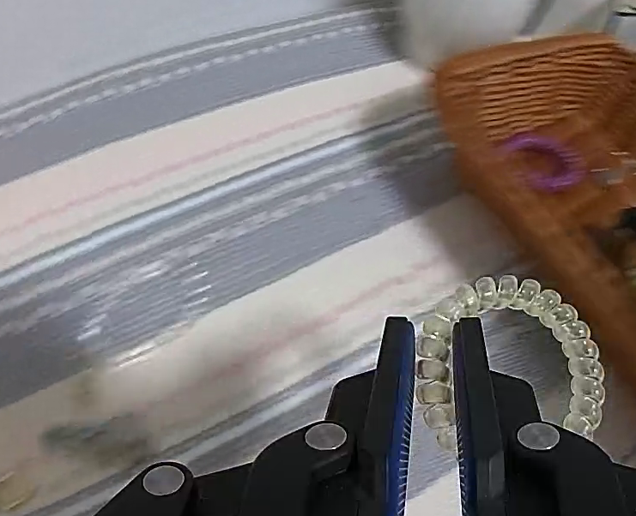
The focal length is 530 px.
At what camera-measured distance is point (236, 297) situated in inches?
10.47

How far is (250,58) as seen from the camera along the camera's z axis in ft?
1.143

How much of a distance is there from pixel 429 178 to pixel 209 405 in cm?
18.6

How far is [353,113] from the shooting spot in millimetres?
341

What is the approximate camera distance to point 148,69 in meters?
0.329

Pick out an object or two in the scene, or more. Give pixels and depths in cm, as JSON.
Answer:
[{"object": "striped woven cloth", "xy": [63, 225], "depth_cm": 27.5}]

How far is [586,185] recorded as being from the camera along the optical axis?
29.9cm

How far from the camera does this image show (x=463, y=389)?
0.094 meters

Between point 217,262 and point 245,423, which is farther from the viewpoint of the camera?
point 217,262

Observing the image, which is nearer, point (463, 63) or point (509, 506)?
point (509, 506)

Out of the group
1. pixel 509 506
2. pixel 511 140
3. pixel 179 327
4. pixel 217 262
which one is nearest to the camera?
pixel 509 506

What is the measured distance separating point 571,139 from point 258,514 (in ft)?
1.118

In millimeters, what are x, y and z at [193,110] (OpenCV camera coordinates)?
(-82, -91, 323)

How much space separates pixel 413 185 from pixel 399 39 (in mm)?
147

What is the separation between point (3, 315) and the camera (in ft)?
0.806

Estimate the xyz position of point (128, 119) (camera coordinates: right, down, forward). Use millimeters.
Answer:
(-122, -82, 311)

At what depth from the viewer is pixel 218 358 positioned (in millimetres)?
248

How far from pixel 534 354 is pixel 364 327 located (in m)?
0.090
